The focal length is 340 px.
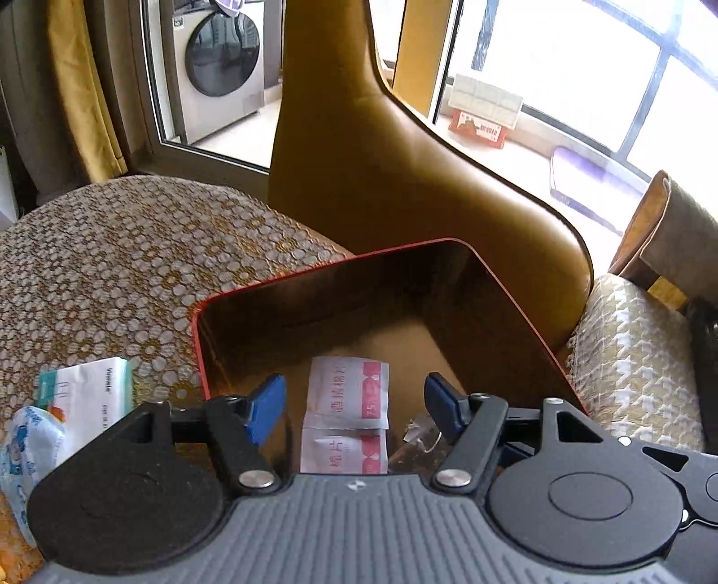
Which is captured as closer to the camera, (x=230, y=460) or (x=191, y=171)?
(x=230, y=460)

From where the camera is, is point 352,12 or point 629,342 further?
point 352,12

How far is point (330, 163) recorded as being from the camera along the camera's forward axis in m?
0.51

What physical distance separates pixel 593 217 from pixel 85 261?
1876 mm

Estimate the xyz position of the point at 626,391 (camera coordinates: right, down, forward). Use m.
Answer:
(0.312, 0.108, 0.284)

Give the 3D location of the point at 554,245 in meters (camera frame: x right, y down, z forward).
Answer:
(0.289, -0.076, 0.424)

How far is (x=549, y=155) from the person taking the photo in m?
1.71

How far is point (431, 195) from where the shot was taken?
455 mm

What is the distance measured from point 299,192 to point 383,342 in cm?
42.3

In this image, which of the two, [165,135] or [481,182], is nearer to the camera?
[481,182]

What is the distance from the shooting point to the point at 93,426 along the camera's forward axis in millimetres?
146

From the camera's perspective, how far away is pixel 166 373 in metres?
0.20

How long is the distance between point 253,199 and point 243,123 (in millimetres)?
1573

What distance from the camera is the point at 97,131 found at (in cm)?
89.5

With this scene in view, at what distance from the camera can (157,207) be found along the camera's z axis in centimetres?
30.5

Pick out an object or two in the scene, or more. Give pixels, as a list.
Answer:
- windows (583, 68)

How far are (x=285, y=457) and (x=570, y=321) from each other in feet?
1.52

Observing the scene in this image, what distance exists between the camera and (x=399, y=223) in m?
0.50
